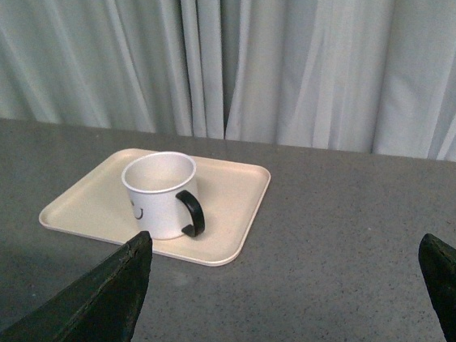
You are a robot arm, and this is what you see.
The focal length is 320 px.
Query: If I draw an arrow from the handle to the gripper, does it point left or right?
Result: right
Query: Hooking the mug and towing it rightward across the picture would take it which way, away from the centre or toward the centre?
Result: toward the centre
